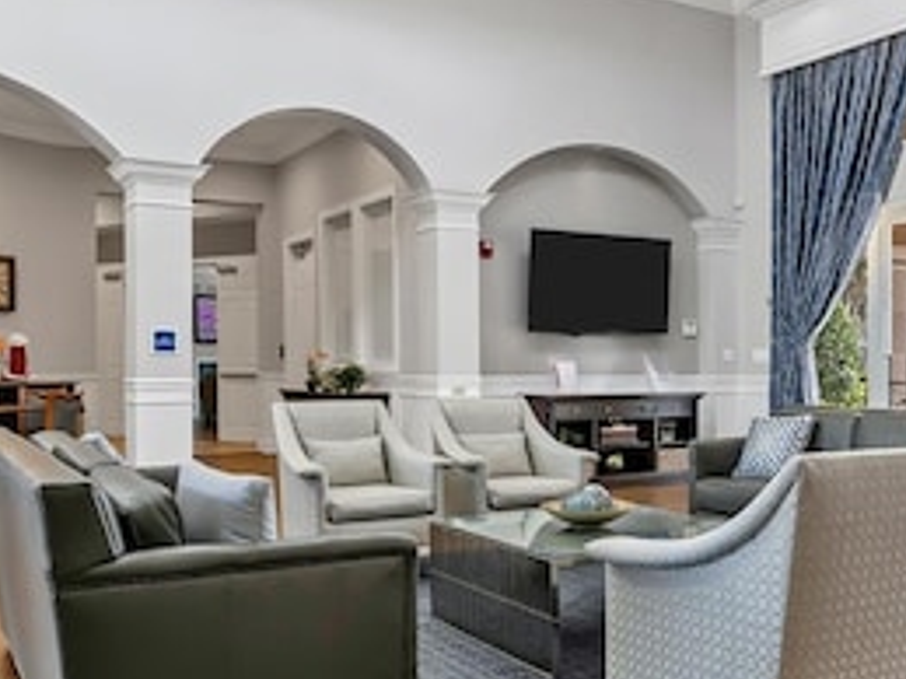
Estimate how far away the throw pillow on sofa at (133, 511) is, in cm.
260.7
